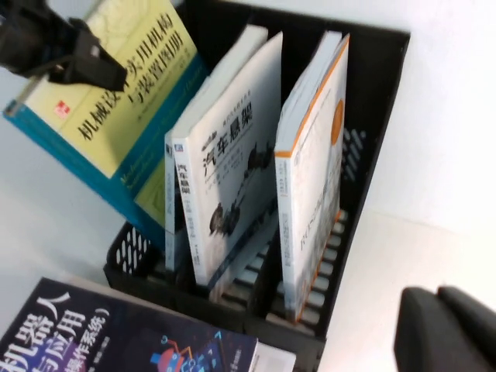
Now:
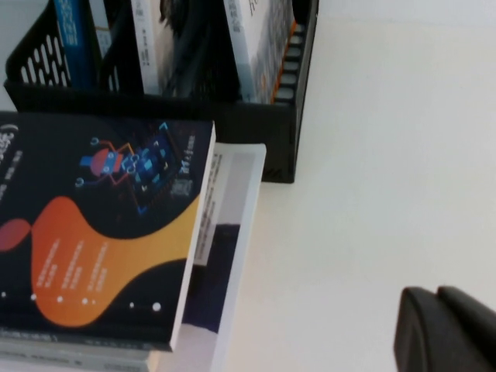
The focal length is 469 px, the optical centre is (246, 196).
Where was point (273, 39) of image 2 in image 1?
[318, 245]
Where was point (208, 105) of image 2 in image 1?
[255, 321]
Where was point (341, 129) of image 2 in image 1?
[363, 332]
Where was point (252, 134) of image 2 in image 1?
[286, 345]
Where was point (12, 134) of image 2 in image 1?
[103, 319]
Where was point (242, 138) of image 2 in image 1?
[278, 345]
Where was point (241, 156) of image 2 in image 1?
[275, 360]
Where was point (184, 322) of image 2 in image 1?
out of view
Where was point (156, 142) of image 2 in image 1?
[210, 351]
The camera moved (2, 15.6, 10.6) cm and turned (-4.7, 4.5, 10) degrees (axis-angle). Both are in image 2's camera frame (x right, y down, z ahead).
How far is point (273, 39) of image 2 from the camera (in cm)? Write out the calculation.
In image 1: (318, 245)
Lens distortion: small
With the camera's turn undone = (318, 245) rotated by (4.7, -4.5, -10) degrees = (285, 196)
Shift in y = 196 - 39 = 157 px
Pixels from centre = 196 - 196 = 0 px
Depth = (focal length · move down - pixels from centre · move ahead) / shift = (469 · 15.6 - 0 · 10.6) / 157 = (7316.4 - 0) / 157 = 7316.4 / 157 = 46.6 cm
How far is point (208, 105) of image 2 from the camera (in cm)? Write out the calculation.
In image 1: (255, 321)
Lens distortion: small
With the camera's turn undone = (255, 321) rotated by (4.7, -4.5, -10) degrees = (236, 281)
Shift in y = 281 - 105 = 176 px
Pixels from centre = 281 - 196 = 85 px
Depth = (focal length · move down - pixels from centre · move ahead) / shift = (469 · 15.6 - 85 · 10.6) / 176 = (7316.4 - 901) / 176 = 6415.4 / 176 = 36.5 cm
